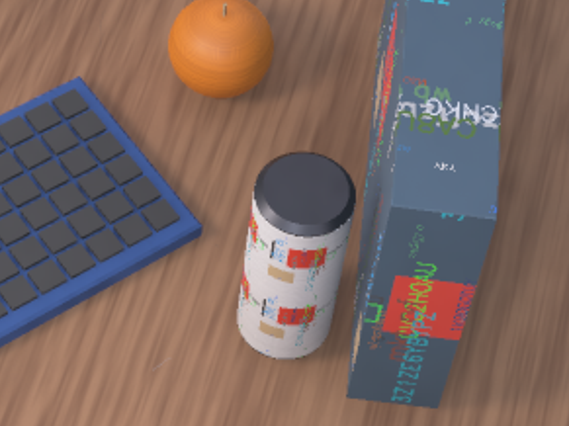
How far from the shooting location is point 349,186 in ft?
3.327

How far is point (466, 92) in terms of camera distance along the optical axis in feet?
3.222

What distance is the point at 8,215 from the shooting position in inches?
44.32

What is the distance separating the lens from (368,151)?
118.9 centimetres

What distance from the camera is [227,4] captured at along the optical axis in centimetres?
117.4

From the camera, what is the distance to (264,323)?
107.7cm
